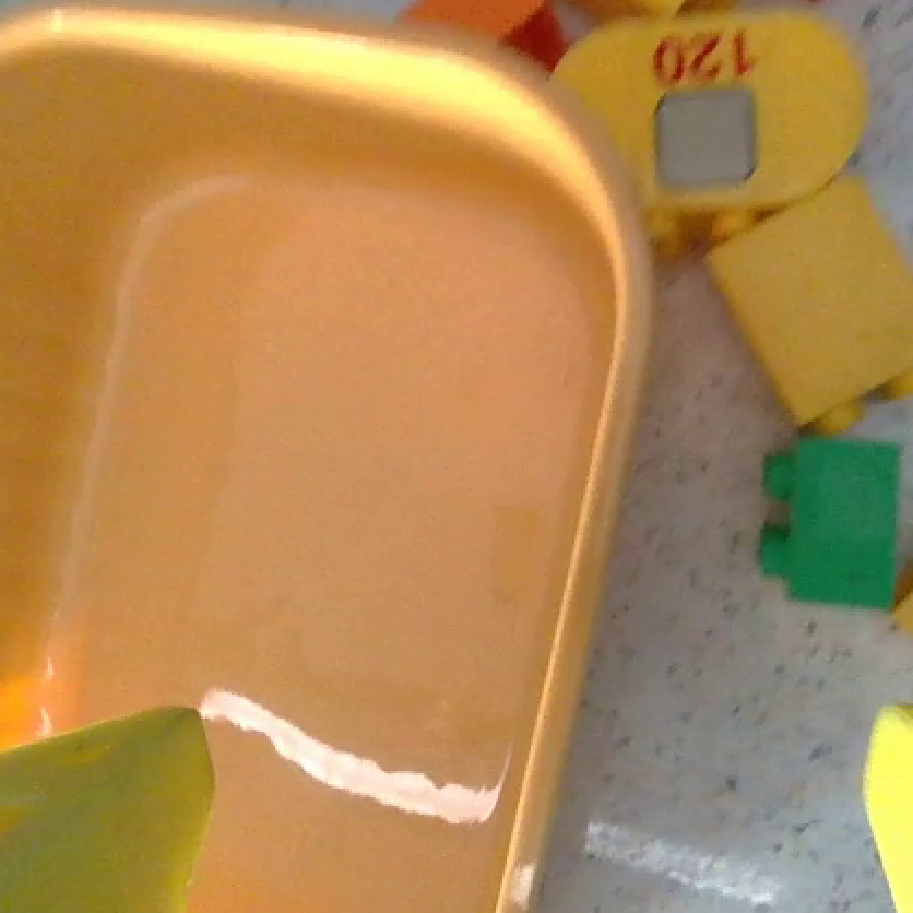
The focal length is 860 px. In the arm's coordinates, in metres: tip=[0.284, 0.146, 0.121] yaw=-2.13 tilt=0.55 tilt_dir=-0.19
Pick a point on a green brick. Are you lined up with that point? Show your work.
Green brick: pixel (833, 520)
Going straight down, the gripper lands at: (633, 601)
Gap right in the image ≈ 0.040 m
Gap up in the image ≈ 0.020 m
Image right, in the arm's axes = (cos(yaw), sin(yaw)) = (cos(-2.13), sin(-2.13)) = (-0.531, -0.848)
Image up, in the arm's axes = (-sin(yaw), cos(yaw)) = (0.848, -0.531)
Move = gap right · image right + gap up · image up = 0.040 · (-0.531, -0.848) + 0.020 · (0.848, -0.531) = (-0.004, -0.045) m
New position = tip + move = (0.284, 0.146) + (-0.004, -0.045) = (0.280, 0.101) m
Length of the move = √((-0.004)² + (-0.045)²) = 0.045 m
Lined up (within 0.02 m)? 0.045 ≥ 0.02, so no
